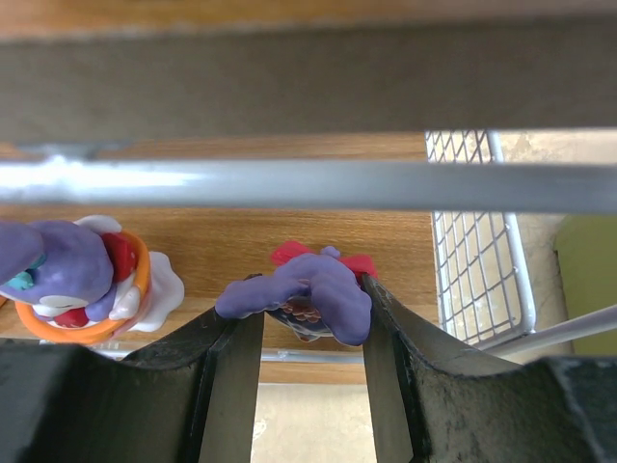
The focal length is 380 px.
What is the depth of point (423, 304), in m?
0.172
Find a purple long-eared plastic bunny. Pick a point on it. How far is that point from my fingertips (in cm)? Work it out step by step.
Where the fingertips would meet: pixel (312, 283), depth ~ 14.9 cm
Purple long-eared plastic bunny: pixel (315, 280), depth ~ 11.8 cm
Ahead = object depth - fingertip depth = 11.8 - 14.9 = -3.1 cm
Right of the fingertips ~ 0.1 cm
Down from the fingertips ~ -0.5 cm
Distance = sqrt(ahead**2 + right**2 + down**2) = sqrt((-3.1)**2 + 0.1**2 + (-0.5)**2) = 3.1 cm
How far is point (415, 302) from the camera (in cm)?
17.3
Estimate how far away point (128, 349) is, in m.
0.178
